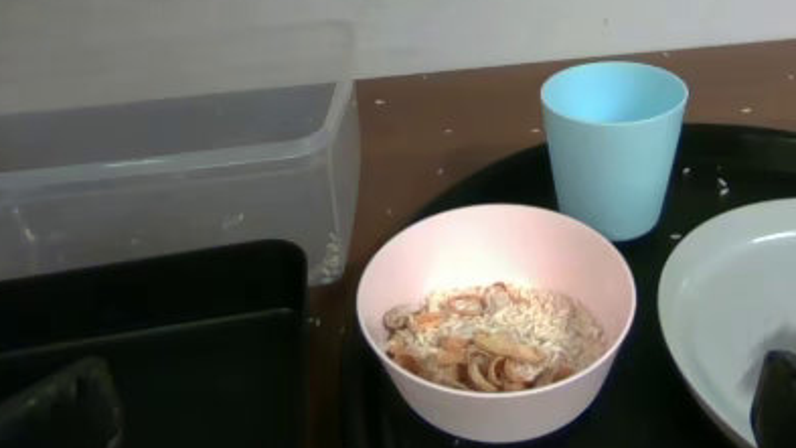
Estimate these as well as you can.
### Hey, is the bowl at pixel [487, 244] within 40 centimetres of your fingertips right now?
yes

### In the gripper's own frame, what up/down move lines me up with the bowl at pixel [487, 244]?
down by 11.1 centimetres

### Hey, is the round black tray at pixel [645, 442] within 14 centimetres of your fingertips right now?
no

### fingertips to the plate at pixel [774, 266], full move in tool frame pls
right by 17.5 centimetres / down by 13.0 centimetres / forward by 21.3 centimetres

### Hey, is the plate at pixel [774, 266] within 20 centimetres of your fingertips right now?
no

